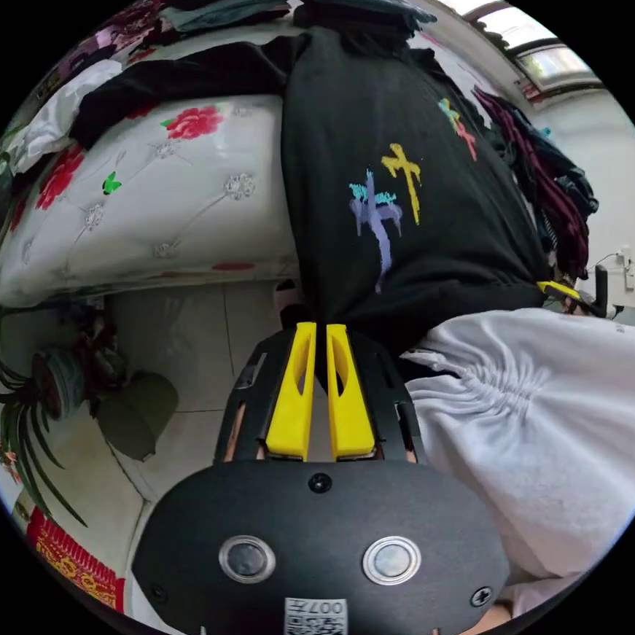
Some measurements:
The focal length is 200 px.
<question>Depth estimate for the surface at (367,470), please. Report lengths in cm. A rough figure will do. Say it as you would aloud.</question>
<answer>five centimetres</answer>
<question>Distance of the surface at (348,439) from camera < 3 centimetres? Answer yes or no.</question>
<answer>no</answer>
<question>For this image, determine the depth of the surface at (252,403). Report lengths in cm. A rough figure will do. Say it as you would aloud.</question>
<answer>seven centimetres</answer>
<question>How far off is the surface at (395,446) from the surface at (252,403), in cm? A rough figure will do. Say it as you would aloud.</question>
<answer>five centimetres</answer>
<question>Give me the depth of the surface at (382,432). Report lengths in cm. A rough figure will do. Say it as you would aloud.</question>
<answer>six centimetres</answer>
